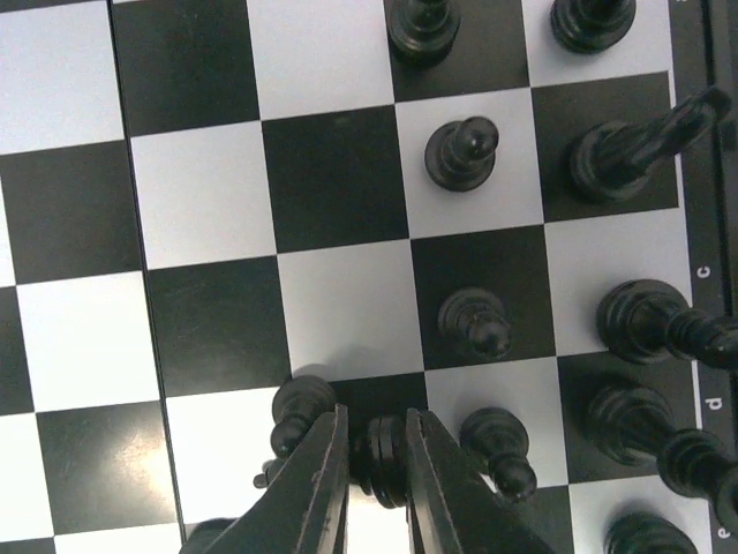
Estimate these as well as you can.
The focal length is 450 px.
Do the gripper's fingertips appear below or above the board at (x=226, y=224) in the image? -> below
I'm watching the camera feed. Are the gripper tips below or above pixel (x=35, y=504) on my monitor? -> above
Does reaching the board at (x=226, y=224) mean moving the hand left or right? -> left
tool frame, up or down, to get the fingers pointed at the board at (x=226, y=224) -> up
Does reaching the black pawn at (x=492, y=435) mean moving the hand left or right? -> right
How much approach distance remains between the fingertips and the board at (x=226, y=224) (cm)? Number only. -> 3
